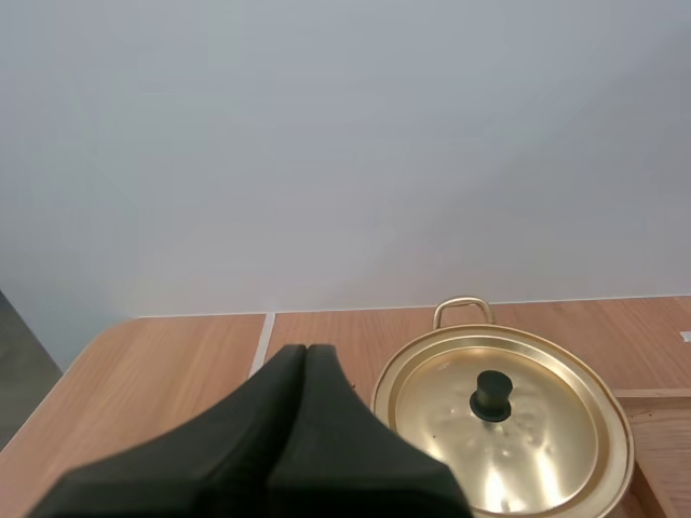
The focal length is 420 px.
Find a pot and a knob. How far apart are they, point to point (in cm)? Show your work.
Pot: at (518, 433), depth ≈ 27.0 cm
Knob: at (491, 396), depth ≈ 27.0 cm
Gap in the image plane ≈ 3.0 cm
Depth gap = 27.0 - 27.0 = 0.0 cm
Straight-line distance = sqrt(gap in the image plane^2 + depth gap^2) = sqrt(3.0^2 + 0.0^2) = 3.0 cm
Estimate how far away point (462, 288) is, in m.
0.486
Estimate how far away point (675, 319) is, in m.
0.441
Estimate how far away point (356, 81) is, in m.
0.362
